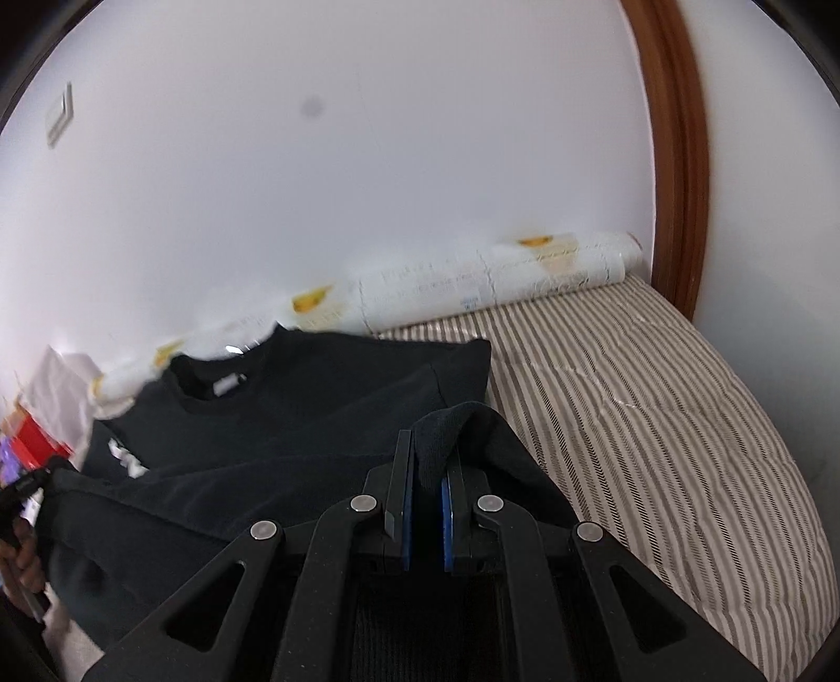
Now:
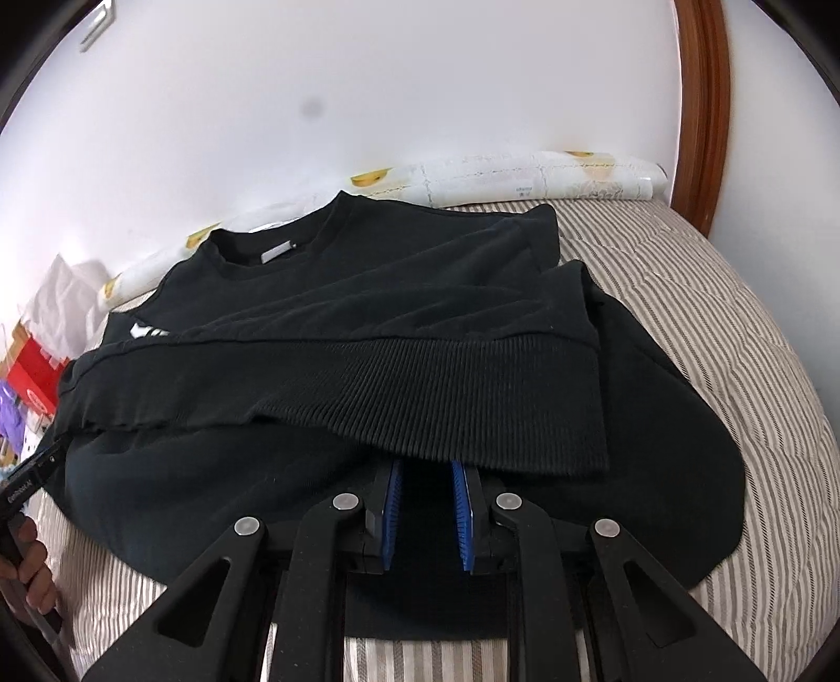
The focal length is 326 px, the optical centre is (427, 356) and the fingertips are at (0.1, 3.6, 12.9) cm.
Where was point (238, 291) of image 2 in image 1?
[193, 425]
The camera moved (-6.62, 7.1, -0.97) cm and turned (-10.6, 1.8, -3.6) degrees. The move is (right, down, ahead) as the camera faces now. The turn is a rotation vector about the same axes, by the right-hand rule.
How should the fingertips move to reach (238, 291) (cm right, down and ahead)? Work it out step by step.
Match in image 1: (193, 425)
Lens distortion: too large to triangulate
Estimated depth ≈ 26.3 cm
Right of the camera ≈ -17.6 cm
Down from the camera ≈ -6.1 cm
From the fingertips = (right, down, depth) - fingertips = (-17.6, -6.1, 26.3) - (0.1, 3.6, 12.9) = (-17.7, -9.7, 13.4) cm
Between the fingers? no
